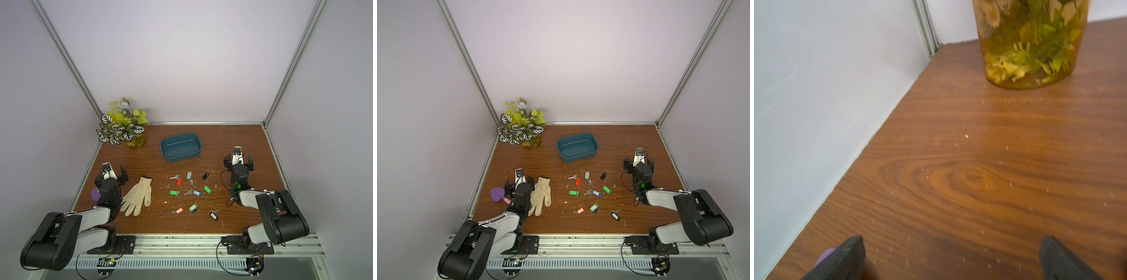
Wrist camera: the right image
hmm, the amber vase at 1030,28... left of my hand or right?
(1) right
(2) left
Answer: 1
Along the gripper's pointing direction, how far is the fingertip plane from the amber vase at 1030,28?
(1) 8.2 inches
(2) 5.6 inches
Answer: 1
